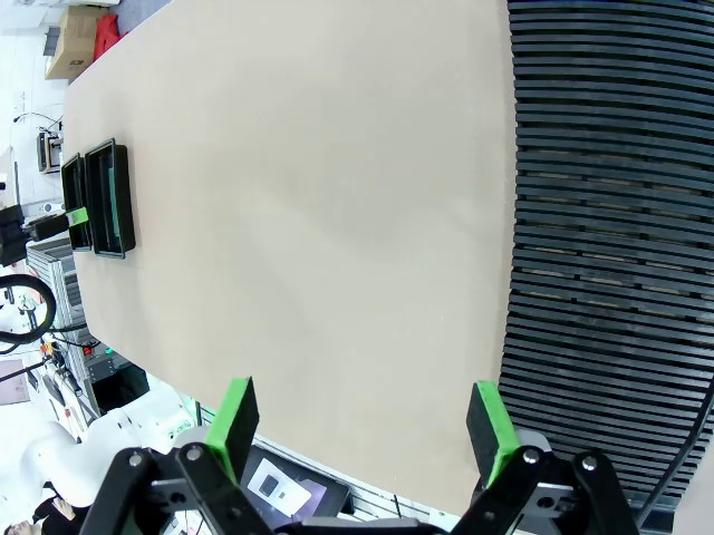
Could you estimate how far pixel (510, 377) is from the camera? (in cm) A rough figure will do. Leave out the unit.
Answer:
27
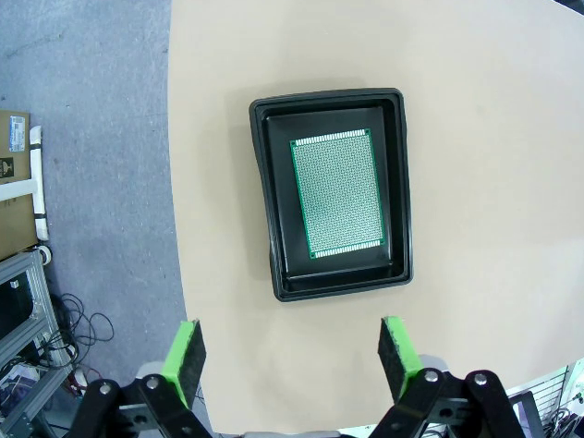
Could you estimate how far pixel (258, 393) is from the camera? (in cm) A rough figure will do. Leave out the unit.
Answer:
37
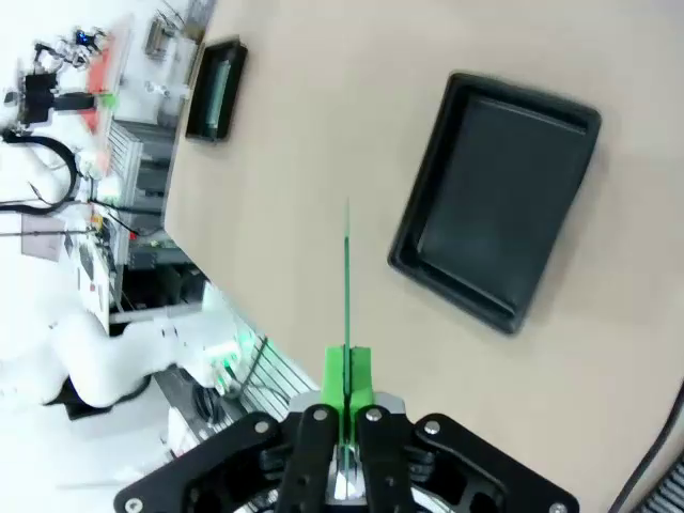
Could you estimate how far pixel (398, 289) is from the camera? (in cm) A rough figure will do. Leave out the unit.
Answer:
39
